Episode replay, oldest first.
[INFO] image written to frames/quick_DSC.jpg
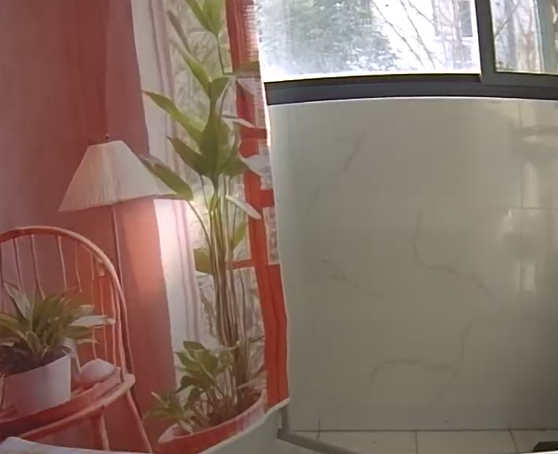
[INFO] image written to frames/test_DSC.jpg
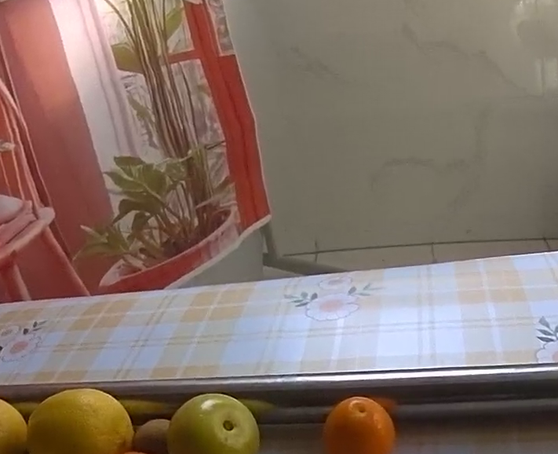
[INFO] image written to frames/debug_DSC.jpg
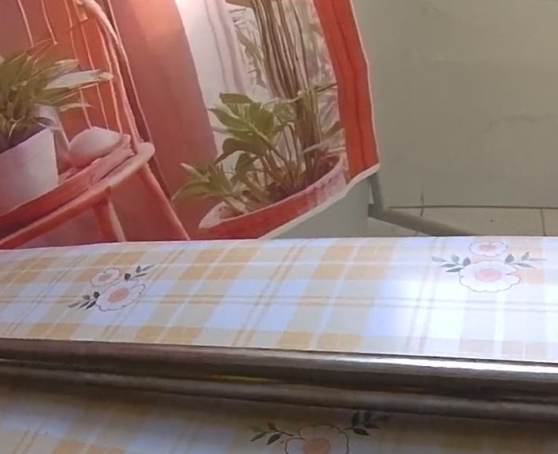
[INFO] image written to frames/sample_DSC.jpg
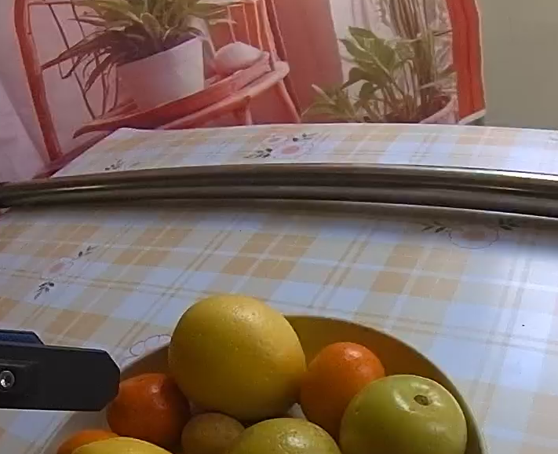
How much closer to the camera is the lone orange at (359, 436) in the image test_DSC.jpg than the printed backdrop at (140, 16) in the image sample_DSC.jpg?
57 centimetres
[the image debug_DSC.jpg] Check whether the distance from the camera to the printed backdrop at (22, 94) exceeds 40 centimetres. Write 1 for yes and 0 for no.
1
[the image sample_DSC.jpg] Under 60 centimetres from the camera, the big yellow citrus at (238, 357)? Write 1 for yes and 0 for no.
1
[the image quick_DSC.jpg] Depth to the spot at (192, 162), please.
around 127 centimetres
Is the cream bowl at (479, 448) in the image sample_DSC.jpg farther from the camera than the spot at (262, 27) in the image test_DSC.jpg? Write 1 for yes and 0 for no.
0
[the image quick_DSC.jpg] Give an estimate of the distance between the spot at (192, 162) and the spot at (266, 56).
around 58 centimetres
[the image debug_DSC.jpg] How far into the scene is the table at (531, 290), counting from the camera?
around 33 centimetres
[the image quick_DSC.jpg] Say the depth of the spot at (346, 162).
around 158 centimetres
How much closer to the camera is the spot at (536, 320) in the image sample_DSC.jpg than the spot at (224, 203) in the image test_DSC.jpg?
93 centimetres
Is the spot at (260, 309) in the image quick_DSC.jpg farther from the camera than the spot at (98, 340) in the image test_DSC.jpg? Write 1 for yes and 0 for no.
1
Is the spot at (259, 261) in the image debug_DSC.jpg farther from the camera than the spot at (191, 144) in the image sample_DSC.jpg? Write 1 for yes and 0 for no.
0
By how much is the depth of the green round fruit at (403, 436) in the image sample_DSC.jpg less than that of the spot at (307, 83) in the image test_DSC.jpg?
114 centimetres
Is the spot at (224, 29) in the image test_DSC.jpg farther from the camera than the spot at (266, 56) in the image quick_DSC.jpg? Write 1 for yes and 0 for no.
0
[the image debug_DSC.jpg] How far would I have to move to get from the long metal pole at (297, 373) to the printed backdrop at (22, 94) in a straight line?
around 64 centimetres
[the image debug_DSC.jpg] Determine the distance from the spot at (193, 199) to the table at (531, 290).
around 71 centimetres
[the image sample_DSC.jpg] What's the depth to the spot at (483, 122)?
around 131 centimetres
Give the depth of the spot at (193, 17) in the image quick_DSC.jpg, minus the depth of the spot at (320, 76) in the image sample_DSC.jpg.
21 centimetres
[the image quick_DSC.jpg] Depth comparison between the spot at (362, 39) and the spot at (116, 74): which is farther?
the spot at (362, 39)
